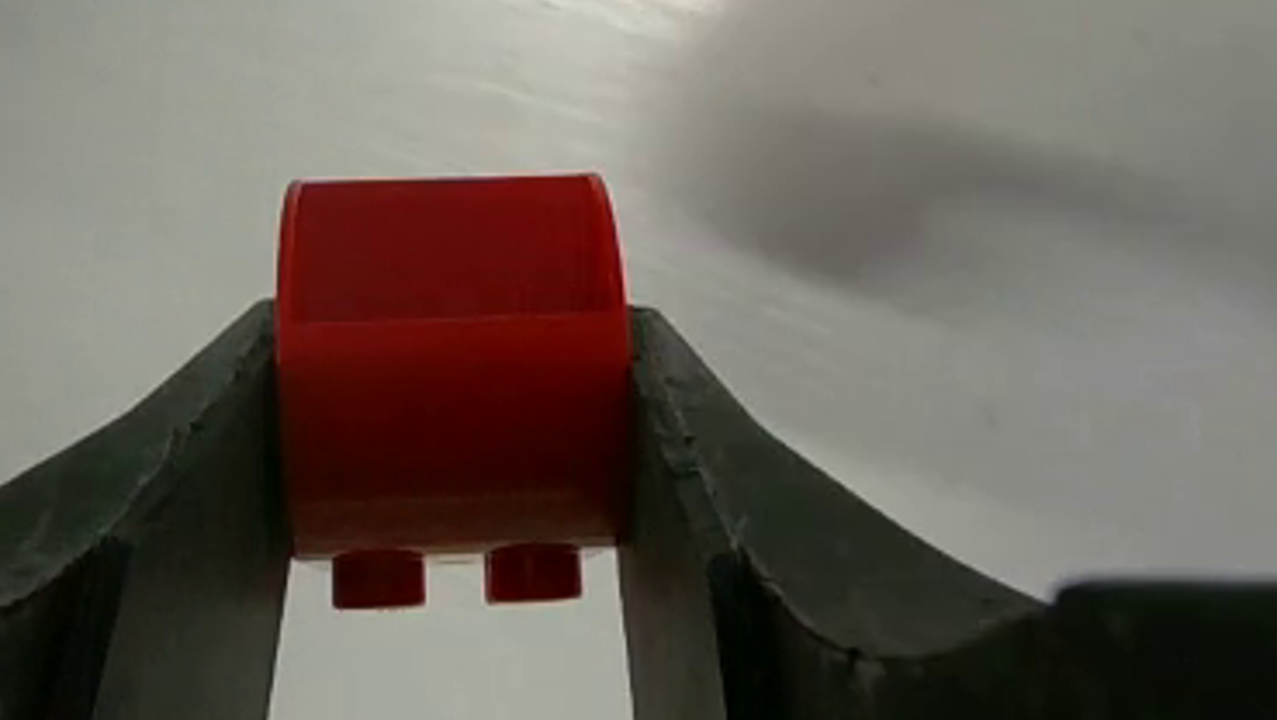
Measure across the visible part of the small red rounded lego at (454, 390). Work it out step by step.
Real size ≈ 3.7 cm
Edges: (449, 181), (458, 551)
Size in the image = √((458 - 449)² + (551 - 181)²) = 370 px
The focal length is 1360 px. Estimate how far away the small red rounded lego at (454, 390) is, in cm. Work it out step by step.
Distance from the camera = focal length · real size / size in the image = 1360 · 3.7 / 370 = 13.6 cm
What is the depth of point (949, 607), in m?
0.071
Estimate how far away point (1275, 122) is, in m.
0.158
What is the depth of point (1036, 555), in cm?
19.4
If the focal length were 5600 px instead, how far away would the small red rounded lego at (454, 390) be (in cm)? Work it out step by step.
Distance from the camera = focal length · real size / size in the image = 5600 · 3.7 / 370 = 56.0 cm
